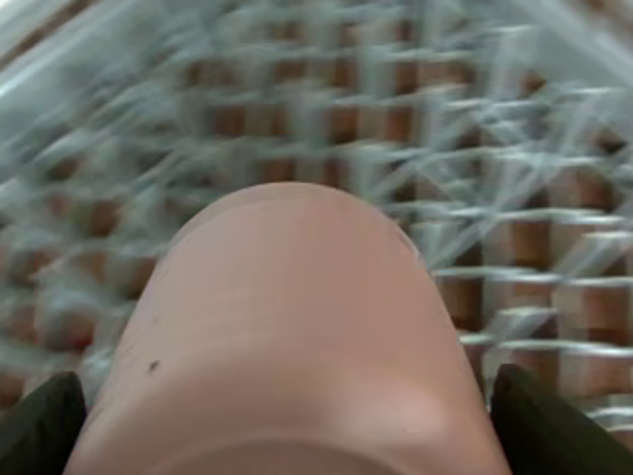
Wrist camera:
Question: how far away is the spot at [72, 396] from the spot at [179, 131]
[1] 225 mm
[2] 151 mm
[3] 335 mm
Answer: [3]

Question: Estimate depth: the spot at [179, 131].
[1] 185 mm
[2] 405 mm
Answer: [2]

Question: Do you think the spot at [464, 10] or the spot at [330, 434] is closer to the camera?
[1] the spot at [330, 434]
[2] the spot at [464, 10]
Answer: [1]

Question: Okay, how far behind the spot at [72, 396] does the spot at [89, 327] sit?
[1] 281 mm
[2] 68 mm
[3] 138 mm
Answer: [1]

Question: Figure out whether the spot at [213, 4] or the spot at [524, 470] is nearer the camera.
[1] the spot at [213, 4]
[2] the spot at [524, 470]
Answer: [2]

